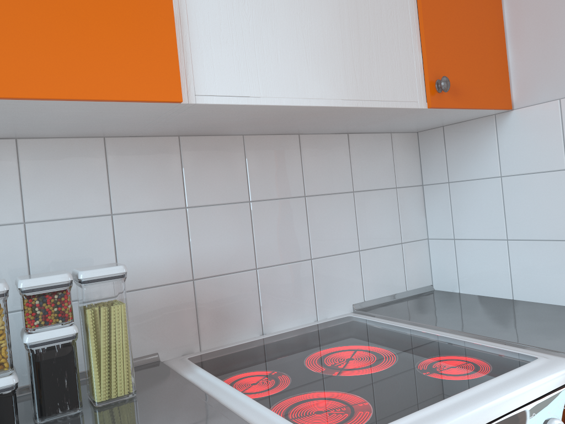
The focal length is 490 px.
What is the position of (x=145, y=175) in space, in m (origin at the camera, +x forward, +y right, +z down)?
(1.20, -0.30, -0.08)

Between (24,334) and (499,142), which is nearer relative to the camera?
(24,334)

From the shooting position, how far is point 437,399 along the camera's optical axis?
0.81 metres

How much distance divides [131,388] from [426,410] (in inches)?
21.6

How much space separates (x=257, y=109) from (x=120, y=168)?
386 mm

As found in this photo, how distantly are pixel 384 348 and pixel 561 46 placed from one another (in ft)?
2.96

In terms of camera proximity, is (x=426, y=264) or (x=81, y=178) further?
(x=426, y=264)

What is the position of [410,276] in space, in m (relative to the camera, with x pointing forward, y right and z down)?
(1.65, 0.48, 0.24)

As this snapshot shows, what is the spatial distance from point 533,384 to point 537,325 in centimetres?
35

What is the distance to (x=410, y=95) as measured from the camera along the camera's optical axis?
1.19 meters

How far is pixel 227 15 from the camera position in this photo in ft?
3.11

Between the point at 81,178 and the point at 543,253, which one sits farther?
the point at 543,253

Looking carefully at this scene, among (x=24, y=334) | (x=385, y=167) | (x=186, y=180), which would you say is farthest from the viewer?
(x=385, y=167)

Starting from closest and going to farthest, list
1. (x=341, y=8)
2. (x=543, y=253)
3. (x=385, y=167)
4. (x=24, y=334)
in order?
(x=24, y=334), (x=341, y=8), (x=543, y=253), (x=385, y=167)

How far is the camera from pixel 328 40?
1.07 meters

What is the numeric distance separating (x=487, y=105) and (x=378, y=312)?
0.66 m

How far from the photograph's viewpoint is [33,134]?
1.05 meters

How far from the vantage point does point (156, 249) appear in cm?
121

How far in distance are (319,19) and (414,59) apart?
0.29 metres

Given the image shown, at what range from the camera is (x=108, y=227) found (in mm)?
1152

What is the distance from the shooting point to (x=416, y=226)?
1674 mm

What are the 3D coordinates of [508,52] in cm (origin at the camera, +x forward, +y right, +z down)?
(139, 68, -44)

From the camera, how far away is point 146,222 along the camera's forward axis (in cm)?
120
